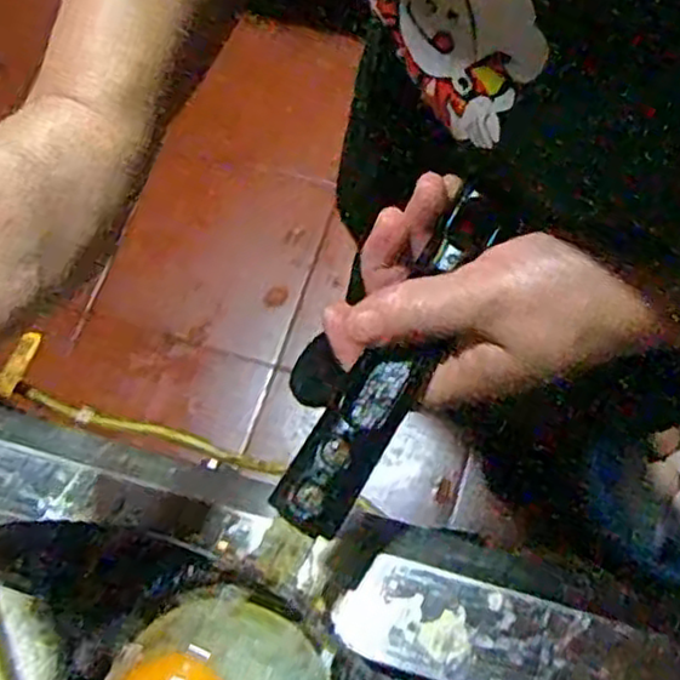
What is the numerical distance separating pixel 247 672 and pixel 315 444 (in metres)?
0.090

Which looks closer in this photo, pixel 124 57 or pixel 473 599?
pixel 124 57

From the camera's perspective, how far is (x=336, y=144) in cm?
132.6

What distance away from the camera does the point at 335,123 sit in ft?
4.349

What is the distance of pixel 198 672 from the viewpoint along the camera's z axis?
0.327 meters

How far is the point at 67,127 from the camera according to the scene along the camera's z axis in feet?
0.826

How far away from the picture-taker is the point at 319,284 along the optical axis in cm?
130.4

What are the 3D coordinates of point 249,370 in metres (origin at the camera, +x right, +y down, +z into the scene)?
(-0.131, 0.040, 1.260)

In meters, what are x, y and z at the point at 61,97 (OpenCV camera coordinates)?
(-0.086, -0.076, 0.262)

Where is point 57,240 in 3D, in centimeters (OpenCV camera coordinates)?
(-7.7, -2.8, 23.5)

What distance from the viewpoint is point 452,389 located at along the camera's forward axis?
12.23 inches

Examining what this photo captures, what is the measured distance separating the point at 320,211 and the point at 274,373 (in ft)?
0.882

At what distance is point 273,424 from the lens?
1.227m

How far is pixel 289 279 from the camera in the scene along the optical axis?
130.1 cm

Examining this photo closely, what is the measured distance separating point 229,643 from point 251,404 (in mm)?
920

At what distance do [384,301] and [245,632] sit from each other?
0.445 feet

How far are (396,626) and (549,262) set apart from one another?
0.523ft

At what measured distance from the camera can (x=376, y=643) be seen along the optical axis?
34.0 centimetres

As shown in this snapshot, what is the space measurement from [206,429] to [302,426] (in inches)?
5.28
